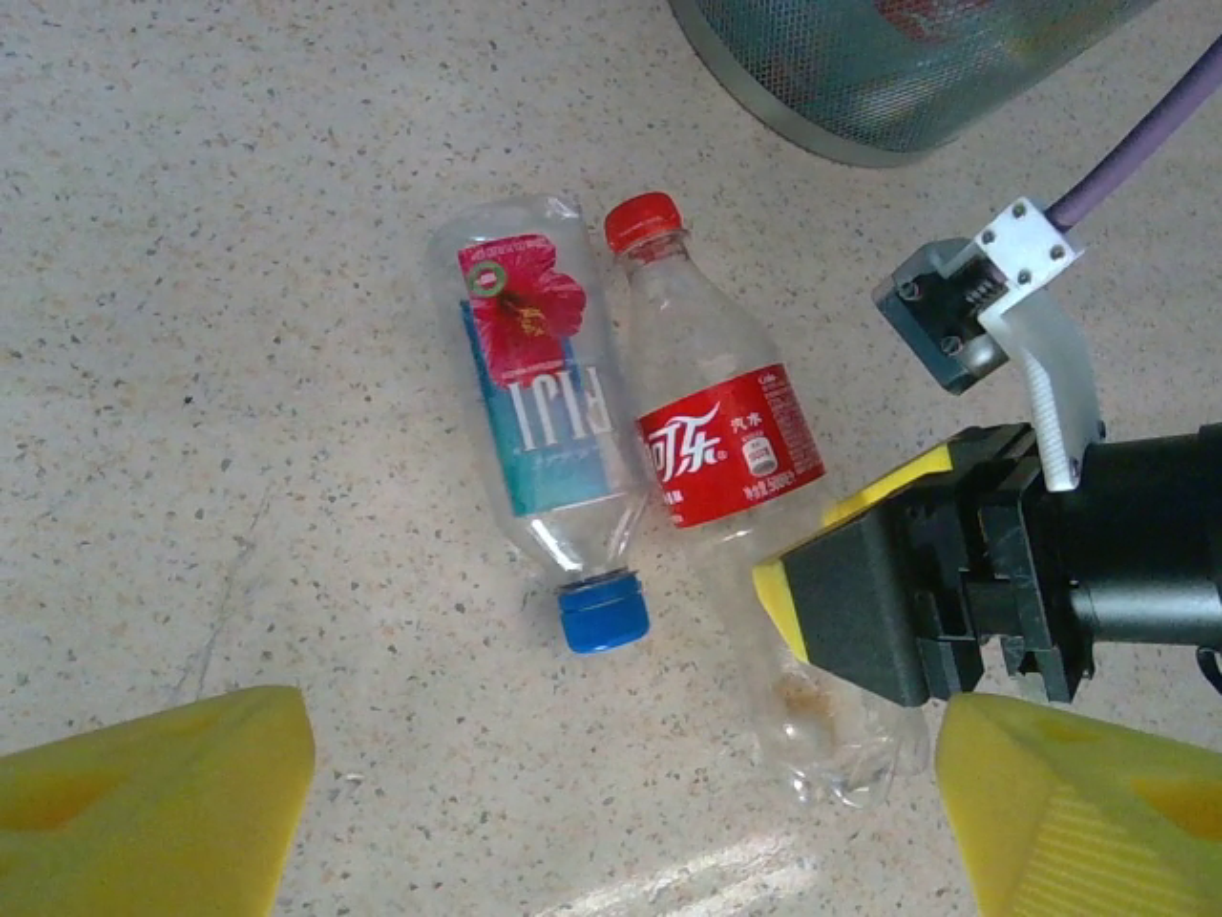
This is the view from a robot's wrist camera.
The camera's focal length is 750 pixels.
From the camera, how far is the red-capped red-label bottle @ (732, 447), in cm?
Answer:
roughly 26.4cm
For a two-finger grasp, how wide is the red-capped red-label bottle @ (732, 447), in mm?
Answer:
roughly 57mm
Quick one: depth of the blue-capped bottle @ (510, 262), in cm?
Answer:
roughly 25.6cm
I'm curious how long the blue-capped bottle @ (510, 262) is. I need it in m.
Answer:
roughly 0.166m
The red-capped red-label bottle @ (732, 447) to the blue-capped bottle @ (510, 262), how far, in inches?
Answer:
roughly 4.0in
